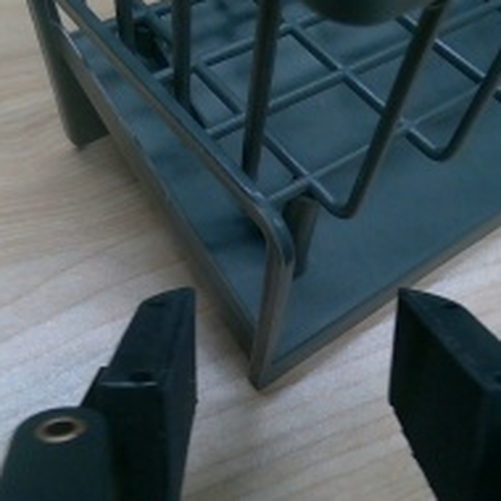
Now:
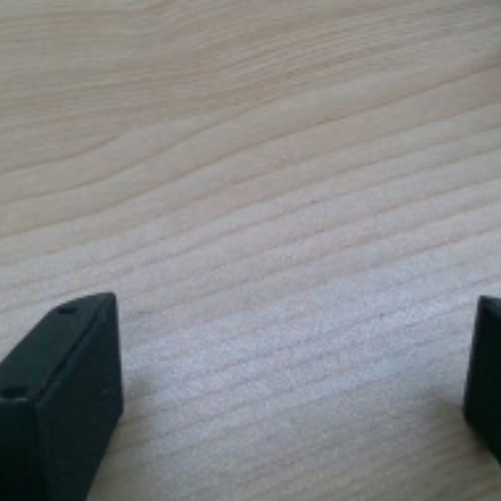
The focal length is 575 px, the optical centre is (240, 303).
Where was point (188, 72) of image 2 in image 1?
[60, 201]
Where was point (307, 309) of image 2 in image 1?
hidden
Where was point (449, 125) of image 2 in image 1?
hidden
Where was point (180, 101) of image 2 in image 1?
[50, 234]
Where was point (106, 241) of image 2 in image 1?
out of view
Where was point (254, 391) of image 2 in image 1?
out of view
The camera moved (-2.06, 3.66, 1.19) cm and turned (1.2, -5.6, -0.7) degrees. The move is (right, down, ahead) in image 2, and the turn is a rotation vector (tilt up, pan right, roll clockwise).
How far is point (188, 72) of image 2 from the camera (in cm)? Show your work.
Same point in image 1: (60, 201)
Lens distortion: small
Without the rotation = (60, 201) rotated by (-1.2, 5.6, 0.7) degrees = (122, 214)
Shift in y = 214 - 72 = 142 px
Pixels from centre = 214 - 303 = -89 px
Depth = (focal length * move down - pixels from centre * move ahead) / shift = (575 * 3.66 - (-89) * 1.19) / 142 = (2104.5 - (-105.91)) / 142 = 2210.41 / 142 = 15.6 cm
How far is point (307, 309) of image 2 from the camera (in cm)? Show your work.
Same point in image 1: hidden, so can't triangulate
Depth by eye: about 12.0 cm
